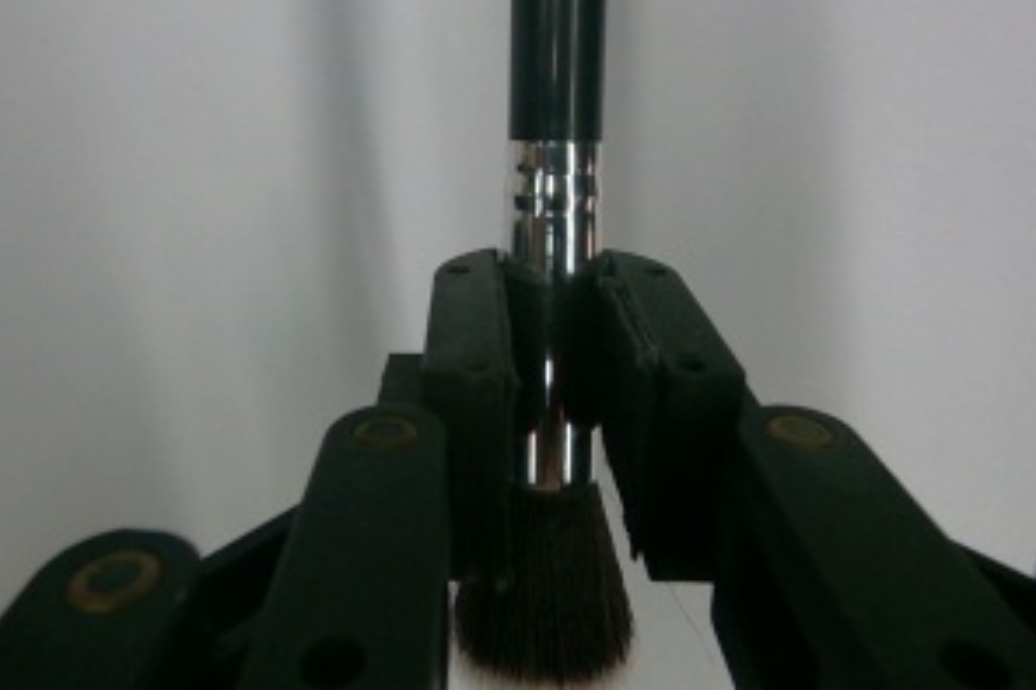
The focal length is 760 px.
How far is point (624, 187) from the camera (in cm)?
16.5
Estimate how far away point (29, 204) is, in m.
0.15
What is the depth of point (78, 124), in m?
0.15
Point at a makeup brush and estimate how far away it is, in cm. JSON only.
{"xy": [540, 625], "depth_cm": 8.4}
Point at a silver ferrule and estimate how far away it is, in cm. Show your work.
Location: (554, 169)
Edges: (553, 141), (553, 488)
Size in pixels = 488 - 141 = 347 px
True size ~ 4.2 cm
Distance from the camera = focal length * true size / size in pixels = 760 * 4.2 / 347 = 9.2 cm
